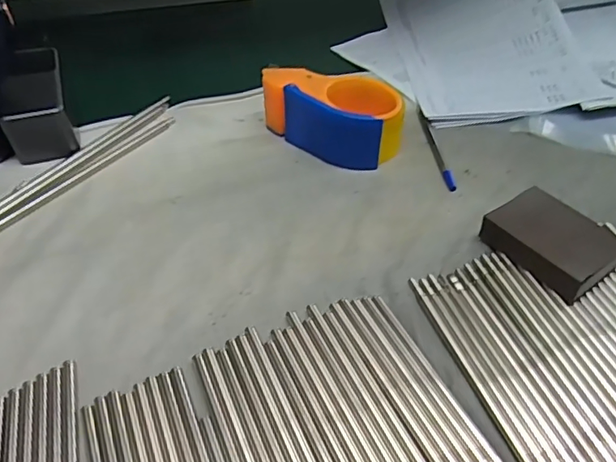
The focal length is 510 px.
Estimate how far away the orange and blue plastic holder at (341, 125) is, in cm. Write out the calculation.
Edges: (264, 111), (403, 126)
True size parallel to the image plane ≈ 14.0 cm
Size in the image = √((403 − 264)² + (126 − 111)²) = 140 px
Distance from the camera = focal length × true size ÷ size in the image = 510 × 14.0 ÷ 140 = 51.0 cm
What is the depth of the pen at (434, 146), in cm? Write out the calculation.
Edges: (417, 106), (453, 191)
True size parallel to the image plane ≈ 9.5 cm
Size in the image = √((453 − 417)² + (191 − 106)²) = 92 px
Distance from the camera = focal length × true size ÷ size in the image = 510 × 9.5 ÷ 92 = 52.7 cm
